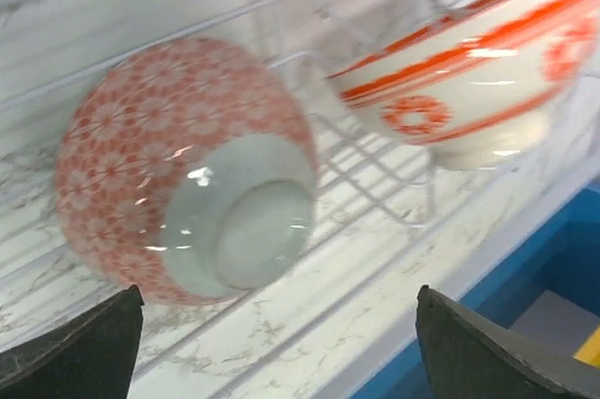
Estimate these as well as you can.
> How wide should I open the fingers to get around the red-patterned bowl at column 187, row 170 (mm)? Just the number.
97
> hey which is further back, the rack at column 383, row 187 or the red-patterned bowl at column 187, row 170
rack
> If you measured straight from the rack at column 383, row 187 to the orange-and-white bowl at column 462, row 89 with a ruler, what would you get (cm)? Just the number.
19.3
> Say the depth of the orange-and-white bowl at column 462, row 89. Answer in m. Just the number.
0.165
